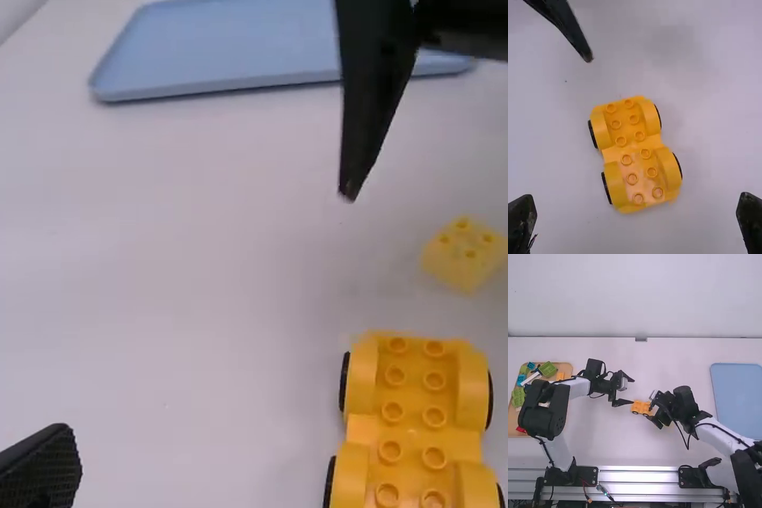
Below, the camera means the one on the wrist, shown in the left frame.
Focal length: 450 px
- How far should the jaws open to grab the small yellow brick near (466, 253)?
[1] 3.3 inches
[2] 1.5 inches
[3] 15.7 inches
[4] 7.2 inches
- [2] 1.5 inches
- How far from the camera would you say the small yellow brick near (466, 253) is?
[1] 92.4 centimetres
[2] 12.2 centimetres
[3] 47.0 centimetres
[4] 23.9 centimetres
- [4] 23.9 centimetres
